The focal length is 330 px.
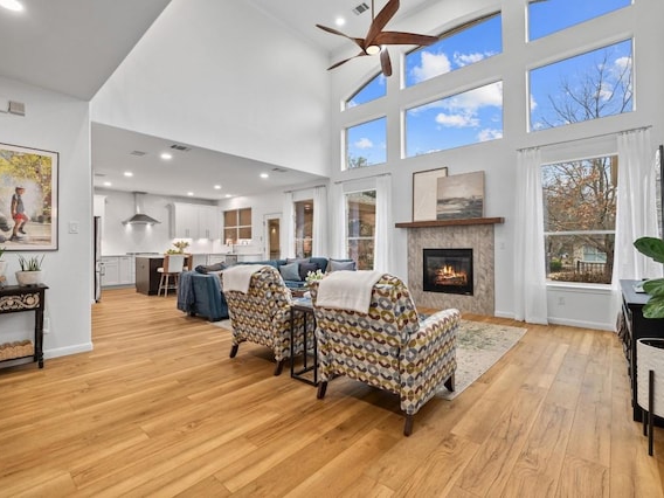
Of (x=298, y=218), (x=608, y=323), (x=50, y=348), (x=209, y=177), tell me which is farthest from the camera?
(x=298, y=218)

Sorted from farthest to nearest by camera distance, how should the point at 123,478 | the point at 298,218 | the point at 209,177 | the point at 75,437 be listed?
the point at 298,218 → the point at 209,177 → the point at 75,437 → the point at 123,478

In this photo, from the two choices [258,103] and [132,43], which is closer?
[132,43]

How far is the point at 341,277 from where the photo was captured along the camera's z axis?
2.21 metres

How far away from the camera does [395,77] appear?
6.68m

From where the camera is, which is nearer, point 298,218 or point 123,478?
point 123,478

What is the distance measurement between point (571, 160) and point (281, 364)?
192 inches

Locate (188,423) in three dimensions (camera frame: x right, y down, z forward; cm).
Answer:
(-93, 113, 213)

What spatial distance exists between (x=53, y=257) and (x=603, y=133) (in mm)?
6830

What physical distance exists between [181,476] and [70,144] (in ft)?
11.5

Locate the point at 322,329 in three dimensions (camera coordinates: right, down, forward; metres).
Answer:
(-0.08, 0.59, 2.44)

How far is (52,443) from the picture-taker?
6.23ft

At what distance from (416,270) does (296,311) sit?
3885 millimetres

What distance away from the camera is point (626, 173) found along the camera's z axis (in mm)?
4355

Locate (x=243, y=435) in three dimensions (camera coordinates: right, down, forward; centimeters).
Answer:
(-54, 113, 200)

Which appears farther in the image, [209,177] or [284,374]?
[209,177]

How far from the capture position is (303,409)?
2.34 m

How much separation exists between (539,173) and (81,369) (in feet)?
20.2

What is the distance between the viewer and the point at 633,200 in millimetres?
4310

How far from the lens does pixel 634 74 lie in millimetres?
4414

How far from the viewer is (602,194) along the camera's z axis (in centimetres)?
472

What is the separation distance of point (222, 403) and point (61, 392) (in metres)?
1.36

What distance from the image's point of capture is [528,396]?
2583mm
